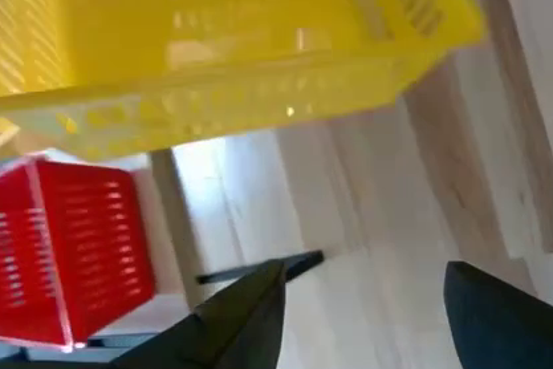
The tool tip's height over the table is 218 millimeters.
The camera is 309 millimeters above the table.
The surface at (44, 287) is 171 millimeters above the table.
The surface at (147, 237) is 149 millimeters above the table.
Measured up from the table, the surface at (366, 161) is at 0 millimeters.
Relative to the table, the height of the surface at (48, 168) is 204 millimeters.
